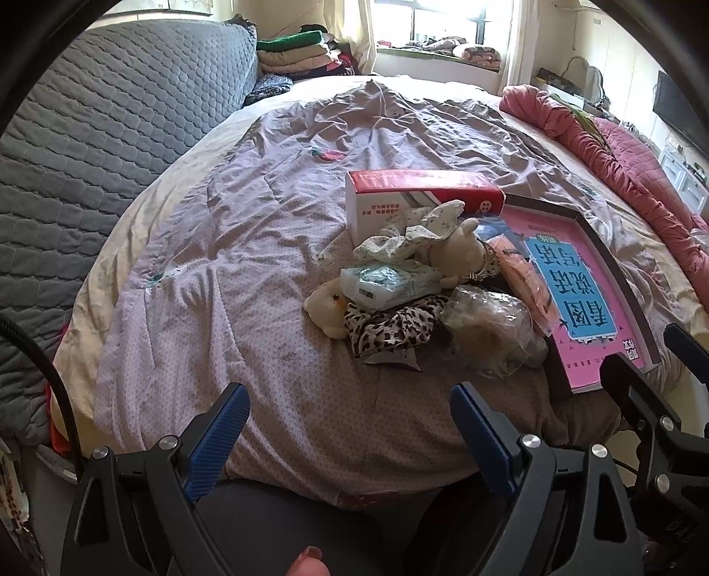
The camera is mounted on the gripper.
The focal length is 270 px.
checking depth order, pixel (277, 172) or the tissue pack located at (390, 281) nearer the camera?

The tissue pack located at (390, 281)

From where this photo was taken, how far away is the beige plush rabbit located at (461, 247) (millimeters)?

196 mm

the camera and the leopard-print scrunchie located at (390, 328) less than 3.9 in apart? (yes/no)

No

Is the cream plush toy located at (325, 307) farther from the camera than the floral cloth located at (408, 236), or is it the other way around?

The cream plush toy

